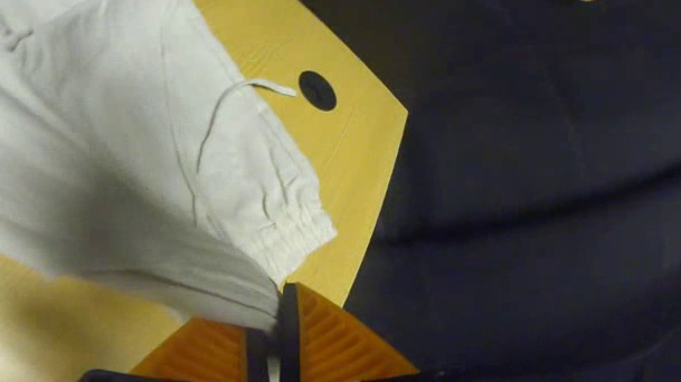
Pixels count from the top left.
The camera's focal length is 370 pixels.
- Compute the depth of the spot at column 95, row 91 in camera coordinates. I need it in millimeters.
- Approx. 193mm.
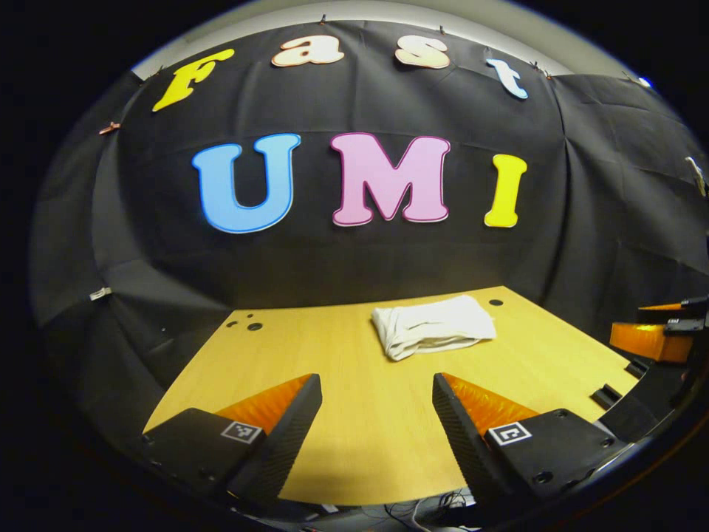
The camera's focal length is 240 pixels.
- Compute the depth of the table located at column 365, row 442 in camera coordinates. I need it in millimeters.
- Approx. 284mm.
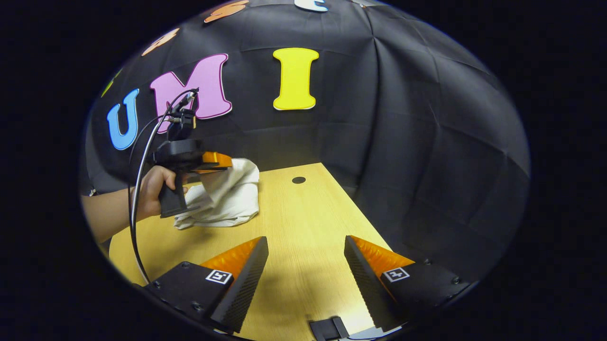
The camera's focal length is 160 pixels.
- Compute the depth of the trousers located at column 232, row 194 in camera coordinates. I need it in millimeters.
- Approx. 444mm.
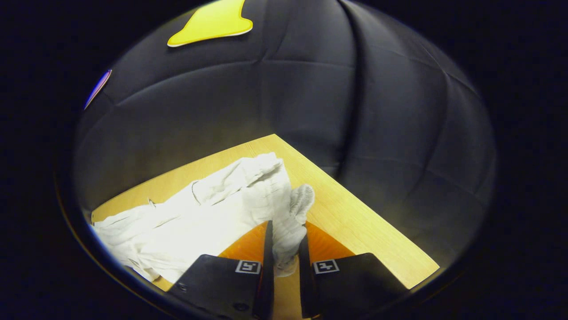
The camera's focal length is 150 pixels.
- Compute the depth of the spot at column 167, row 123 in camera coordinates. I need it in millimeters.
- Approx. 202mm.
